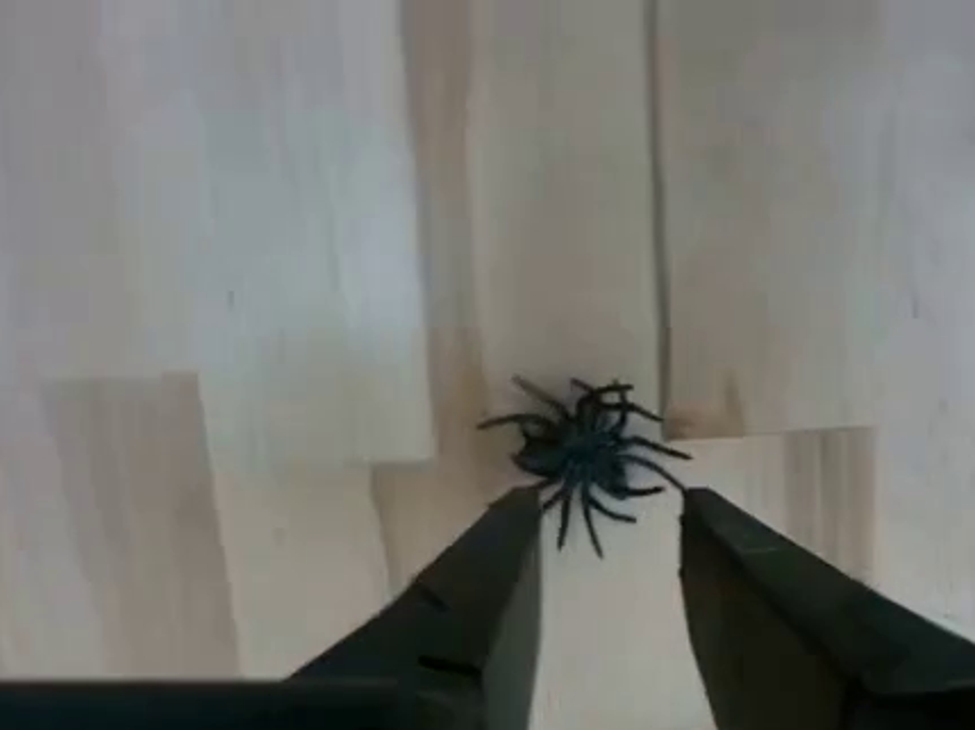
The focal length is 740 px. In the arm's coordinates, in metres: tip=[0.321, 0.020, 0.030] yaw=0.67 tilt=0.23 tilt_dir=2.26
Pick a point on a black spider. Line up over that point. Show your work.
Black spider: pixel (587, 455)
Where the gripper would land: (612, 475)
Offset right in the picture ~ -0.004 m
Offset up in the picture ~ 0.005 m
Picture right, in the arm's axes = (cos(yaw), sin(yaw)) = (cos(0.67), sin(0.67)) = (0.784, 0.621)
Picture up, in the arm's axes = (-sin(yaw), cos(yaw)) = (-0.621, 0.784)
Move = offset right * picture right + offset up * picture up = -0.004 * (0.784, 0.621) + 0.005 * (-0.621, 0.784) = (-0.006, 0.001) m
New position = tip + move = (0.321, 0.020) + (-0.006, 0.001) = (0.315, 0.021) m
Distance to move = sqrt((-0.006)**2 + 0.001**2) = 0.006 m
Lined up before the move (within 0.02 m)? 0.006 < 0.02, so yes
